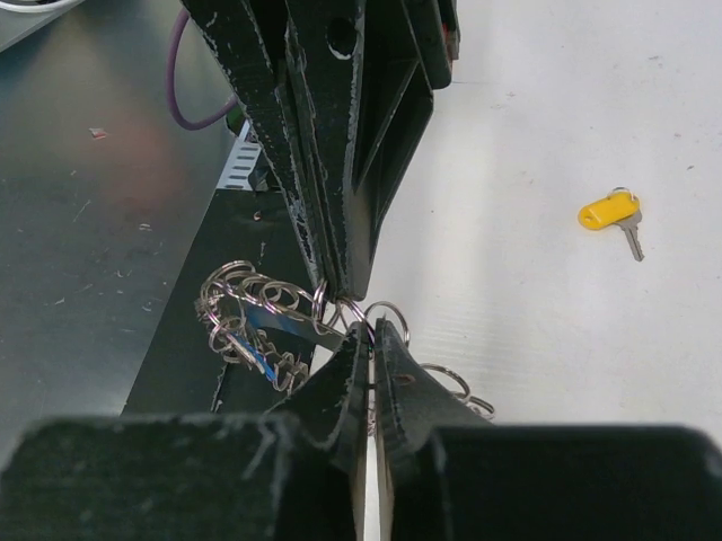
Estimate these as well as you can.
**Does the camera see the surface at column 153, row 493 at a greater distance than the surface at column 437, row 198? Return a boolean.**
False

**So which is further, the surface at column 386, row 285 or the surface at column 34, row 91?**
The surface at column 34, row 91

**Depth estimate for the surface at column 447, row 353, please. Answer in inches. Roughly is fine. Write numbers in words.**
Thirteen inches

